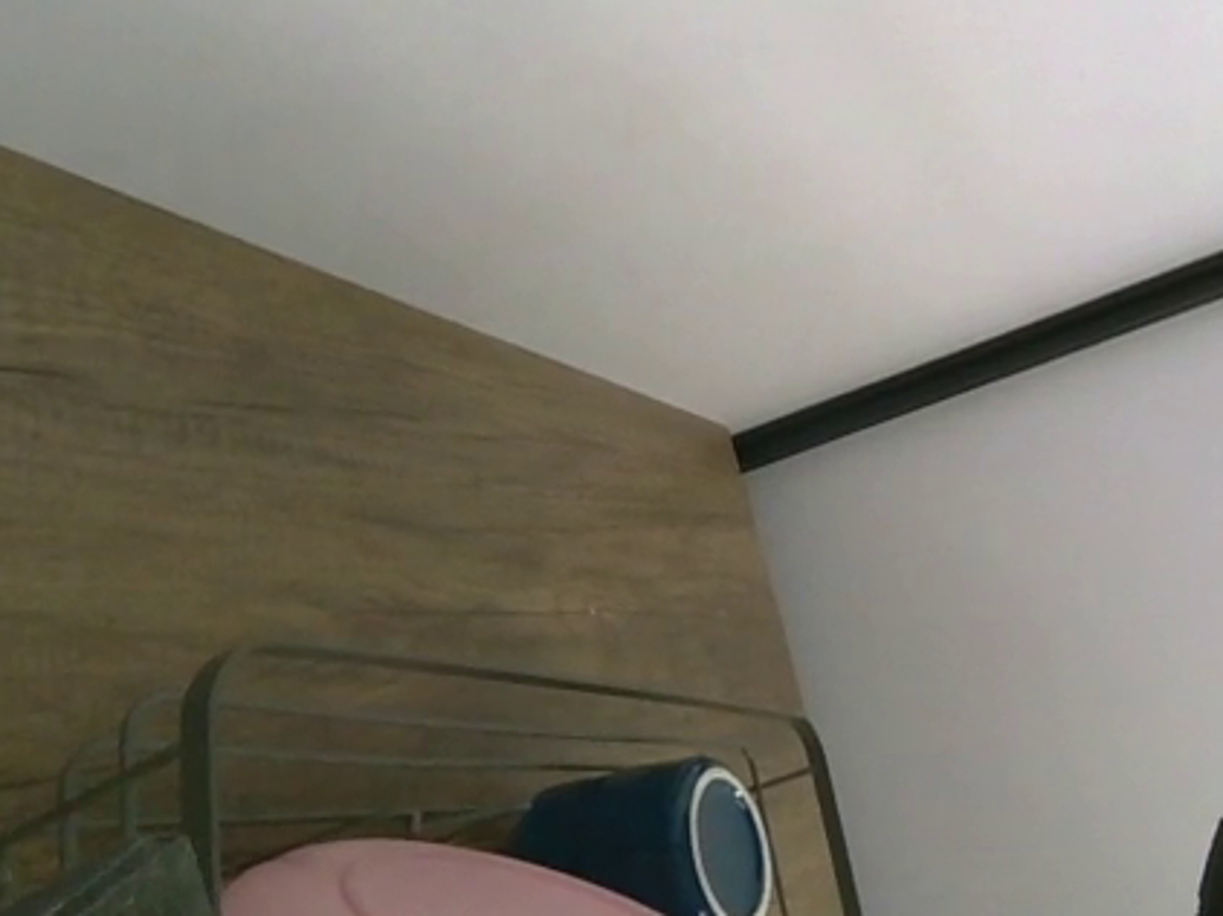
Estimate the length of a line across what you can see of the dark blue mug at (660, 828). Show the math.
Actual size ≈ 10.3 cm
Opposite edges: (566, 785), (771, 880)
Size in the image = √((771 − 566)² + (880 − 785)²) = 226 px
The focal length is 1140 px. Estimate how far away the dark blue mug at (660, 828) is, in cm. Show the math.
Depth = focal length × actual size ÷ size in the image = 1140 × 10.3 ÷ 226 = 52.0 cm
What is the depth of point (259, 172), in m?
0.463
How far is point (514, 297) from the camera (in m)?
0.634
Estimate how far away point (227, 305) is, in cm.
48.1
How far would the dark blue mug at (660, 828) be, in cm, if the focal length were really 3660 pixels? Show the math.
Depth = focal length × actual size ÷ size in the image = 3660 × 10.3 ÷ 226 = 166.8 cm
